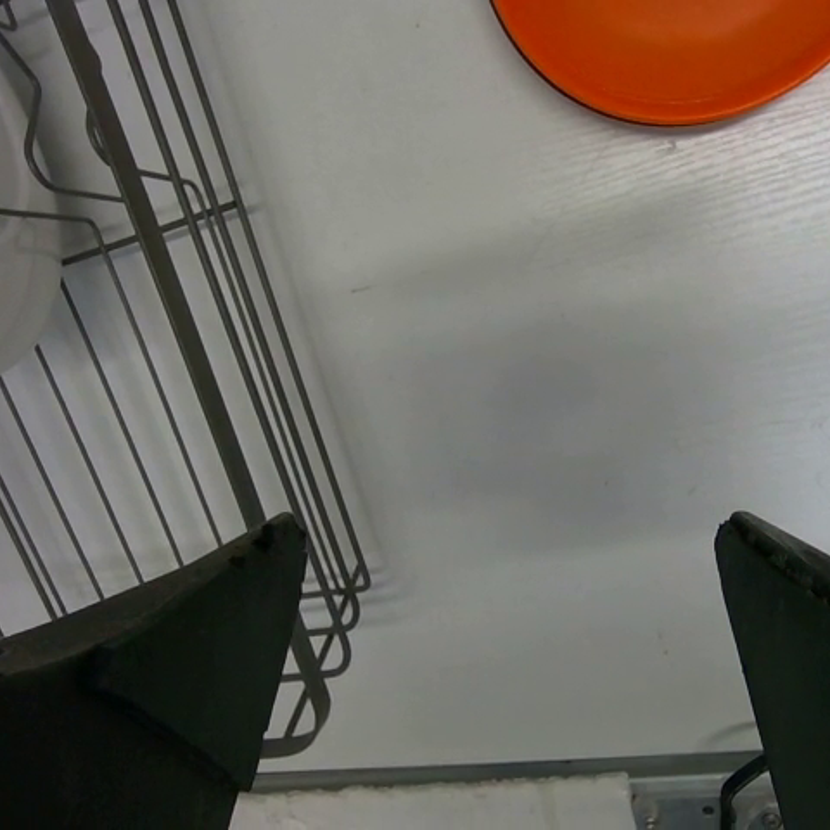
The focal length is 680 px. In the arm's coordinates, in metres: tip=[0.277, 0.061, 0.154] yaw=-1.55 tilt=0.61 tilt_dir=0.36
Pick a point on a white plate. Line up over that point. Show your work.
White plate: pixel (7, 255)
Going straight down, the gripper lands at: (594, 374)
Error right in the image ≈ -0.227 m
Error up in the image ≈ 0.056 m
Image right, in the arm's axes = (cos(yaw), sin(yaw)) = (cos(-1.55), sin(-1.55)) = (0.021, -1.000)
Image up, in the arm's axes = (-sin(yaw), cos(yaw)) = (1.000, 0.021)
Move = error right * image right + error up * image up = -0.227 * (0.021, -1.000) + 0.056 * (1.000, 0.021) = (0.051, 0.228) m
New position = tip + move = (0.277, 0.061) + (0.051, 0.228) = (0.328, 0.289) m
Distance to move = sqrt(0.051^2 + 0.228^2) = 0.234 m
Lined up before the move (within 0.02 m)? 0.234 >= 0.02, so no
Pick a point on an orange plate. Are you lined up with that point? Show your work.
Orange plate: pixel (644, 61)
Going straight down, the gripper lands at: (594, 374)
Error right in the image ≈ 0.019 m
Error up in the image ≈ 0.123 m
Image right, in the arm's axes = (cos(yaw), sin(yaw)) = (cos(-1.55), sin(-1.55)) = (0.021, -1.000)
Image up, in the arm's axes = (-sin(yaw), cos(yaw)) = (1.000, 0.021)
Move = error right * image right + error up * image up = 0.019 * (0.021, -1.000) + 0.123 * (1.000, 0.021) = (0.123, -0.016) m
New position = tip + move = (0.277, 0.061) + (0.123, -0.016) = (0.400, 0.045) m
Distance to move = sqrt(0.123^2 + (-0.016)^2) = 0.124 m
Lined up (within 0.02 m)? 0.124 >= 0.02, so no
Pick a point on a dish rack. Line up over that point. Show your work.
Dish rack: pixel (146, 319)
Going straight down, the gripper lands at: (594, 374)
Error right in the image ≈ -0.225 m
Error up in the image ≈ 0.022 m
Image right, in the arm's axes = (cos(yaw), sin(yaw)) = (cos(-1.55), sin(-1.55)) = (0.021, -1.000)
Image up, in the arm's axes = (-sin(yaw), cos(yaw)) = (1.000, 0.021)
Move = error right * image right + error up * image up = -0.225 * (0.021, -1.000) + 0.022 * (1.000, 0.021) = (0.017, 0.225) m
New position = tip + move = (0.277, 0.061) + (0.017, 0.225) = (0.294, 0.286) m
Distance to move = sqrt(0.017^2 + 0.225^2) = 0.226 m
Lined up before the move (within 0.02 m)? 0.226 >= 0.02, so no
